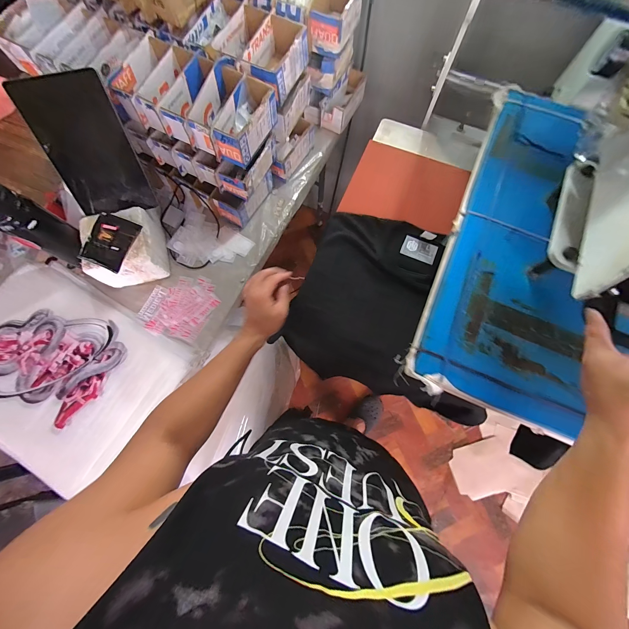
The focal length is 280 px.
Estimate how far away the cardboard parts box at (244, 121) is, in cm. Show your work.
Opposite edges: (268, 85), (220, 159)
Physical size ≈ 18.7 cm
Apparent size = √((268 - 220)² + (159 - 85)²) = 88 px
Depth = focal length · physical size / apparent size = 280 · 18.7 / 88 = 59.5 cm
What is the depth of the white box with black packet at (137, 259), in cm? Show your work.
Opposite edges: (80, 264), (169, 264)
Physical size ≈ 20.9 cm
Apparent size = 169 - 80 = 89 px
Depth = focal length · physical size / apparent size = 280 · 20.9 / 89 = 65.8 cm
